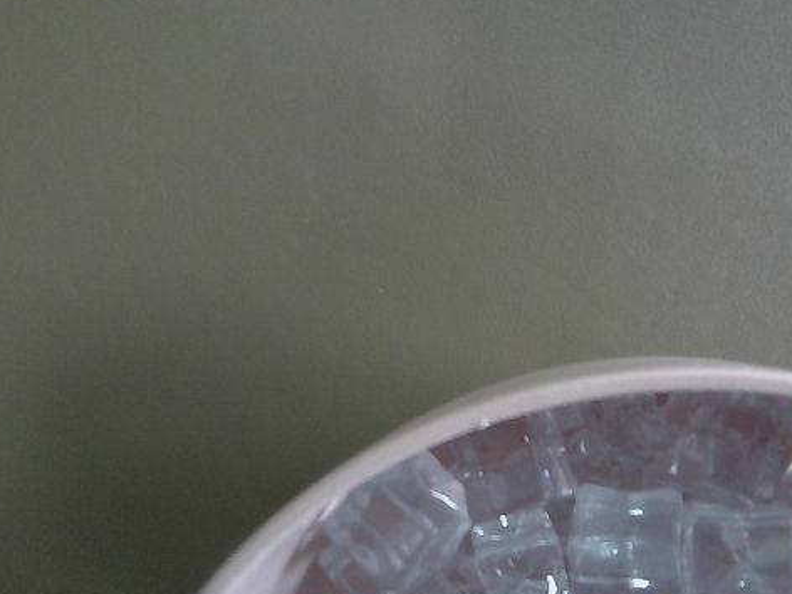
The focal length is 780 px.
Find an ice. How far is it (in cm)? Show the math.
Pixel: (623, 536)
Edge pixels: (567, 546), (676, 553)
Size in pixels = √((676 − 567)² + (553 − 546)²) = 109 px
Physical size ≈ 2.3 cm
Depth = focal length × physical size / size in pixels = 780 × 2.3 / 109 = 16.5 cm
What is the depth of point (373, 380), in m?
0.221
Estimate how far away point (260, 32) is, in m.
0.204
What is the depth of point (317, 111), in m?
0.208
